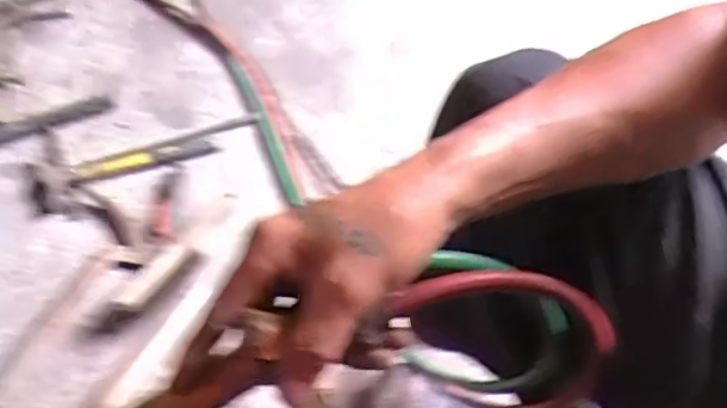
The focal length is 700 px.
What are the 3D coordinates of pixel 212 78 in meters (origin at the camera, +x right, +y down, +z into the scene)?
(-0.239, -0.199, 1.102)

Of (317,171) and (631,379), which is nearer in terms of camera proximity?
(631,379)

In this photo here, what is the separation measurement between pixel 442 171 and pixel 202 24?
0.947 metres

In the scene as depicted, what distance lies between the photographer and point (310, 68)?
1139 mm

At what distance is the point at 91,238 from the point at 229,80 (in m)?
0.344

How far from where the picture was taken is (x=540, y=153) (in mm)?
380

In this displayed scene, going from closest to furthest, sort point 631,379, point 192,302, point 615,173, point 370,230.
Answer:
point 370,230, point 615,173, point 631,379, point 192,302

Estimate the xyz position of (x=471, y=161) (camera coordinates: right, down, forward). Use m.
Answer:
(0.055, -0.021, 0.356)

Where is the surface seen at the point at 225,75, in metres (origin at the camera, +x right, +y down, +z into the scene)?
(-0.219, -0.204, 1.106)

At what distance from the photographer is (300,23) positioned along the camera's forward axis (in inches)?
48.65

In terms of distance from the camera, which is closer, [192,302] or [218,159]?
[192,302]

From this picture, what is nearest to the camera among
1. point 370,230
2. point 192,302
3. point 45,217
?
point 370,230

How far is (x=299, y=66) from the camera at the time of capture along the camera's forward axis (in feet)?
3.717

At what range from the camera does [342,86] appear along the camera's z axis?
3.760 ft

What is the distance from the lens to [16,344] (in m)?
0.816

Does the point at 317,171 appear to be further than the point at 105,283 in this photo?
Yes

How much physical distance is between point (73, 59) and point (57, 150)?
0.593 feet

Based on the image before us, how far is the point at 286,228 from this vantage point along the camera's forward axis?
1.093ft

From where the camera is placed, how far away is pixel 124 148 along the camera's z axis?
39.90 inches

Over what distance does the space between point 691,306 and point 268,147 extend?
0.682 meters

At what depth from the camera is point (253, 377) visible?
356mm

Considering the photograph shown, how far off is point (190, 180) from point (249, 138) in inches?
4.53

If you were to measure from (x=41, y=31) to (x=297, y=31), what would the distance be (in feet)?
1.358
